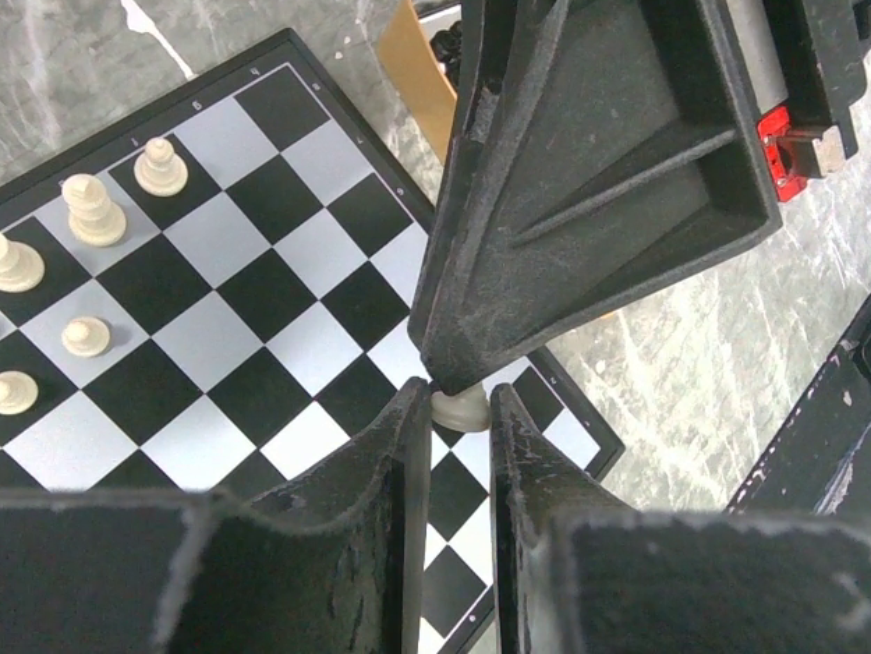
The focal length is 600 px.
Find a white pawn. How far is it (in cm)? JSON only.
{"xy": [159, 166], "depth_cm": 23.7}
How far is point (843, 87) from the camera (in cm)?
11.4
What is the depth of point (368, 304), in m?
0.288
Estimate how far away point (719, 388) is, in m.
0.405
